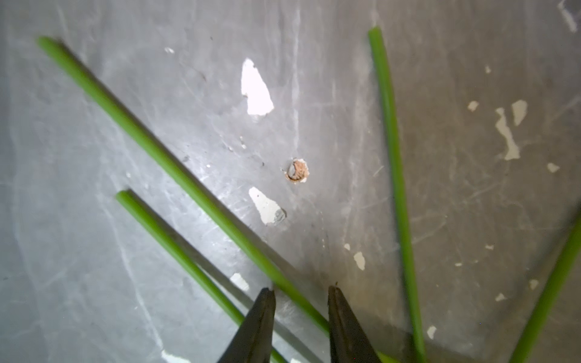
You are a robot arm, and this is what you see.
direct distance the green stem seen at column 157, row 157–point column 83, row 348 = 101 mm
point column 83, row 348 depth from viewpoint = 103 mm
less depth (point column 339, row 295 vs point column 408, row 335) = point column 339, row 295
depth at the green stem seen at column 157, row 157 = 90 mm
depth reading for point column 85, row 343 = 103 mm
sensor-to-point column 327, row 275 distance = 100 mm
